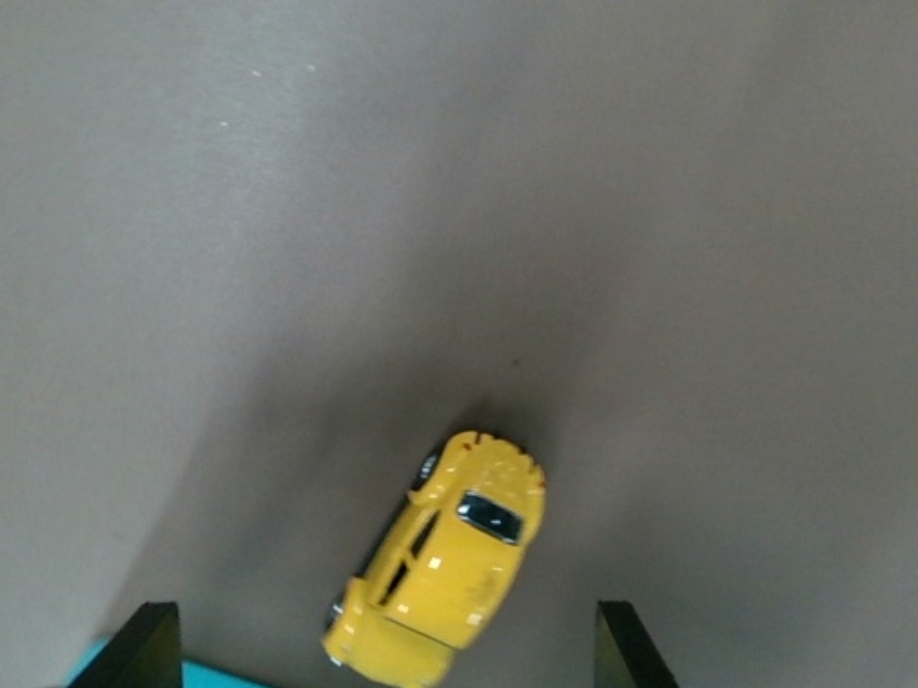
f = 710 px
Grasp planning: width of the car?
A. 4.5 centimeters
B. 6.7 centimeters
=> A. 4.5 centimeters
